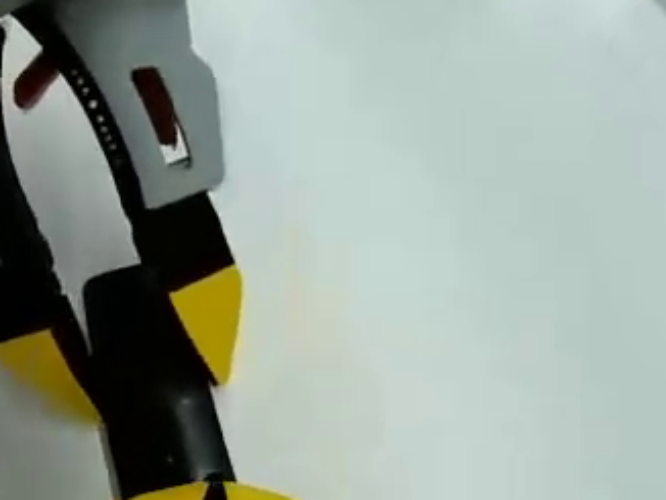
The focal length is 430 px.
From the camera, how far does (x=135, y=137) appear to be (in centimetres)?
8.9

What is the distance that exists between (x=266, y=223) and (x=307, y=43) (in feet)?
0.48

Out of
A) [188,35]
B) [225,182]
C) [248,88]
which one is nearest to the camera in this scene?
[188,35]

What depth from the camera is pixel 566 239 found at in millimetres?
207

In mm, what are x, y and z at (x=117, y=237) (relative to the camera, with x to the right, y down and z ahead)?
(-92, -6, 168)

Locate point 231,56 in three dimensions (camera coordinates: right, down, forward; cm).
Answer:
(-5.6, -12.1, 24.3)

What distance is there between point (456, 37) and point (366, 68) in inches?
3.93

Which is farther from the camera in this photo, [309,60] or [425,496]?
[309,60]

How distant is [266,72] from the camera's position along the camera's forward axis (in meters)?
0.24

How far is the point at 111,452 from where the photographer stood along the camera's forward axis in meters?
0.12

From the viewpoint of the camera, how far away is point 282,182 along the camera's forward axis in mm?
196

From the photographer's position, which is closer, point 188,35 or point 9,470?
point 188,35

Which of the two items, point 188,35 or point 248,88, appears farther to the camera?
point 248,88

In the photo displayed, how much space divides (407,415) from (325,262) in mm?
69

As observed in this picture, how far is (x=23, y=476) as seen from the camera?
0.11 m

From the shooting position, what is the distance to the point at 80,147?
19.1cm

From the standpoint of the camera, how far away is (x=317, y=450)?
0.459 ft

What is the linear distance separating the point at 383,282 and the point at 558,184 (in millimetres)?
135

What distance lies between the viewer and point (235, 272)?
0.12m

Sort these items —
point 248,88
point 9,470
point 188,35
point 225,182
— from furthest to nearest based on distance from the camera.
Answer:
point 248,88 > point 225,182 > point 9,470 > point 188,35

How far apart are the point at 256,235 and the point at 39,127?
14.6cm

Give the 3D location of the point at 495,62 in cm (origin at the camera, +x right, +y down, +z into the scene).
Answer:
(12.9, -13.6, 28.4)

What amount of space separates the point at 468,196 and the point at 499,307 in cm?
5.8
